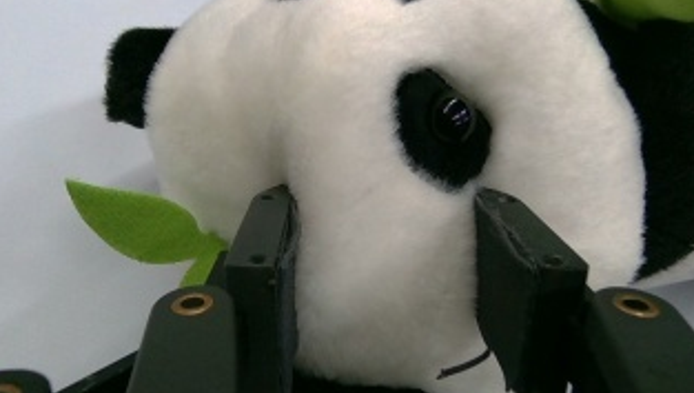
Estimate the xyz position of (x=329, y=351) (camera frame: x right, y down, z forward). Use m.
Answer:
(-0.004, 0.038, 0.116)

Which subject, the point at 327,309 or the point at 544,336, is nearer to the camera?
the point at 544,336

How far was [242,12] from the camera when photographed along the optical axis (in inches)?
4.96

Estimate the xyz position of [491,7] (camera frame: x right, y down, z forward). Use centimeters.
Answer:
(3.5, -4.5, 11.6)

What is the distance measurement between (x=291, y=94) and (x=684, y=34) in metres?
0.107

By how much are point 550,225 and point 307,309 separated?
0.193 ft

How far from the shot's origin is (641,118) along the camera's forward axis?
0.445 feet

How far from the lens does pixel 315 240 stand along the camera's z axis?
0.114m

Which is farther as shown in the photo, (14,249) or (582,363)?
(14,249)

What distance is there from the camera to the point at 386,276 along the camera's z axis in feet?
0.378

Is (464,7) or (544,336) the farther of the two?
(464,7)

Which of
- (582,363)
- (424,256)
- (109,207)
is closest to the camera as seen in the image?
(582,363)

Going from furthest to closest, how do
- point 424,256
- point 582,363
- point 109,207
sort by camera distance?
1. point 109,207
2. point 424,256
3. point 582,363

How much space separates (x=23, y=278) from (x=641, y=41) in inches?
7.57

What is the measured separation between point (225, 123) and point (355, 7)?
1.76 inches

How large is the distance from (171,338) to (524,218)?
0.061 meters

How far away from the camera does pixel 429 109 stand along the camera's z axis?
117 millimetres

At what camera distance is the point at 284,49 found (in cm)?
11.7

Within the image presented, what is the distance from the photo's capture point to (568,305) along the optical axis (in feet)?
0.234

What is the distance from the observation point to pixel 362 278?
0.115 metres

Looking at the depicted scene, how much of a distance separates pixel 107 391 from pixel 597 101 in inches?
4.70

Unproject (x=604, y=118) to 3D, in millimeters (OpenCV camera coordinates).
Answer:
(63, -19, 118)

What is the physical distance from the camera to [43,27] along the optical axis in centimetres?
20.4
